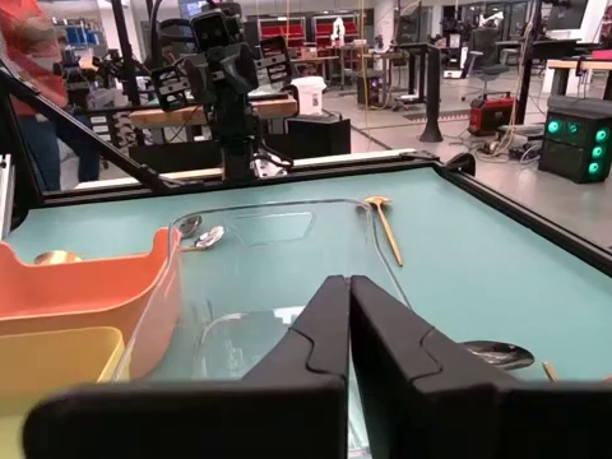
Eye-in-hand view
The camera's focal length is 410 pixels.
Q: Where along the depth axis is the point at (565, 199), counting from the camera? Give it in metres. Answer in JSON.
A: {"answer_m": 2.922}
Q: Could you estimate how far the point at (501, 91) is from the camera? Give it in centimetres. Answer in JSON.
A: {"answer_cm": 482.2}
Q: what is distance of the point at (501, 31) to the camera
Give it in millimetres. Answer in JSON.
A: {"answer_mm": 4909}
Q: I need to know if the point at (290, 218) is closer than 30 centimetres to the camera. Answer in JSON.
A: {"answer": false}
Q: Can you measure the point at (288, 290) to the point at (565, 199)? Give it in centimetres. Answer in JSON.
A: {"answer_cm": 311.3}
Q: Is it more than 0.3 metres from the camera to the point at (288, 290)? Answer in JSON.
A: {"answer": true}
